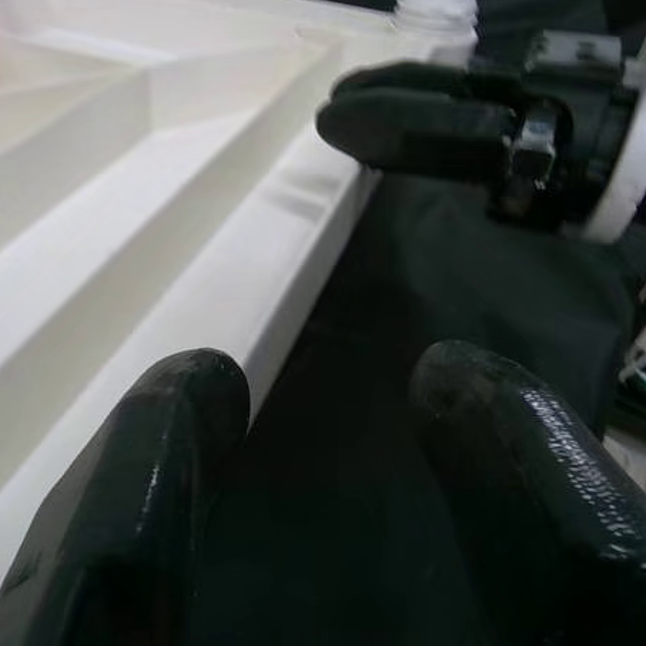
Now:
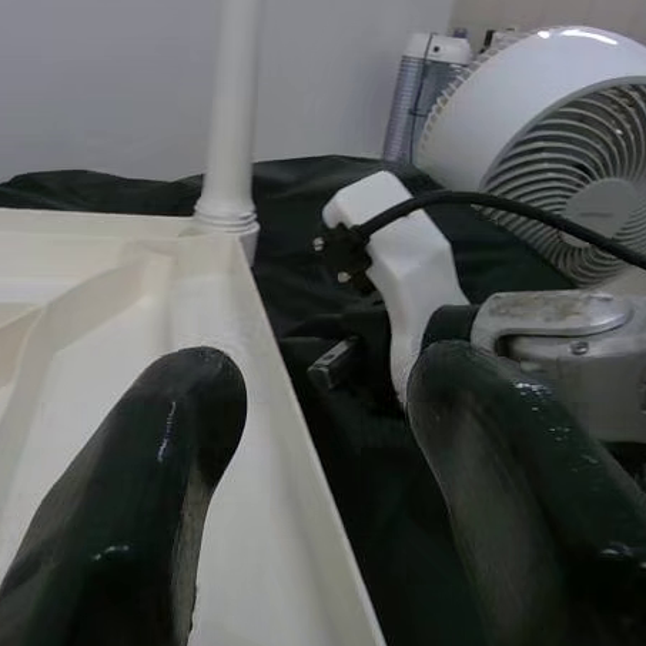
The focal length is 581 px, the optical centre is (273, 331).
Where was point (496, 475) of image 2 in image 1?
on the gripper
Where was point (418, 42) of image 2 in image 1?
out of view
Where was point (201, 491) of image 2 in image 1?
on the gripper
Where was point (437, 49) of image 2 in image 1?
out of view
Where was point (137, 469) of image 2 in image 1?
on the gripper
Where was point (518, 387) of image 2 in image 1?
on the gripper
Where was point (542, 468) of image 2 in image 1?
on the gripper
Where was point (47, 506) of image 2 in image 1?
on the gripper
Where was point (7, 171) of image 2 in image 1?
out of view
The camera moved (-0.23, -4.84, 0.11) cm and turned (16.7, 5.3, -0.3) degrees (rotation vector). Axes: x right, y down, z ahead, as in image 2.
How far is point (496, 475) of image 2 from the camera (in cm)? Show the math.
In image 1: it moves with the camera, so can't triangulate
Estimated depth ≈ 7.0 cm
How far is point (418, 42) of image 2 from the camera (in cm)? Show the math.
In image 1: out of view, so can't triangulate
Estimated depth ≈ 77.0 cm
